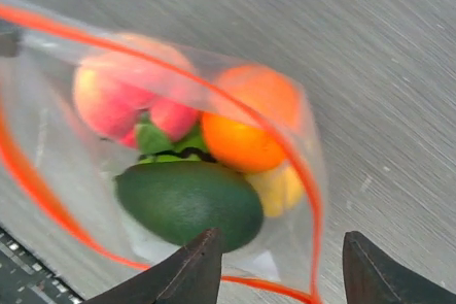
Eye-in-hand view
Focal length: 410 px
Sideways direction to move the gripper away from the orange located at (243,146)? right
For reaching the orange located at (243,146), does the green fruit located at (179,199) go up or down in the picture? up
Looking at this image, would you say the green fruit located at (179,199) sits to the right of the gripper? nope
